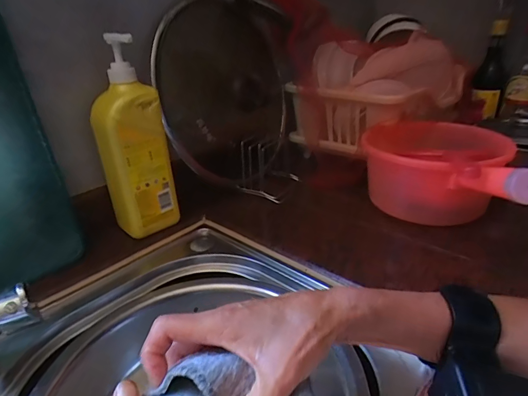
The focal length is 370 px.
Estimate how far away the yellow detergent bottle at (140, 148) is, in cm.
52.4
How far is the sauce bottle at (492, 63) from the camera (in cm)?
78.6
